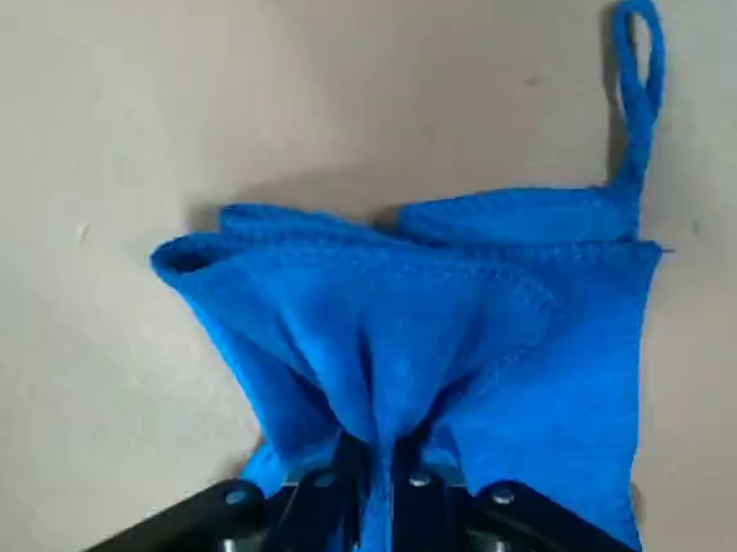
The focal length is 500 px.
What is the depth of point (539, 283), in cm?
13.1
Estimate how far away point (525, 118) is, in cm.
13.0
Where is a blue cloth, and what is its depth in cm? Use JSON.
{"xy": [483, 319], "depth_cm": 13.0}
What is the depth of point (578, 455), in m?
0.15
